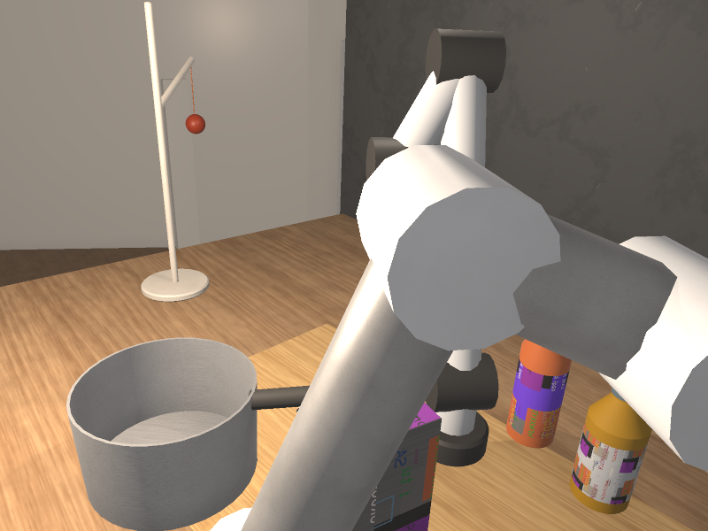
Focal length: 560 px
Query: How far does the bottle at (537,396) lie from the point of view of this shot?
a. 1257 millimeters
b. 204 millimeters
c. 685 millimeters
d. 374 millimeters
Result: c.
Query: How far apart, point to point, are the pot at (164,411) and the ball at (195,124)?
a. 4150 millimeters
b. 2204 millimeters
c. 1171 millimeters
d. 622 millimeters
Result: d.
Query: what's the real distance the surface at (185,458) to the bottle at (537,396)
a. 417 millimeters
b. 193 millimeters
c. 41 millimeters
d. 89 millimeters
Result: a.
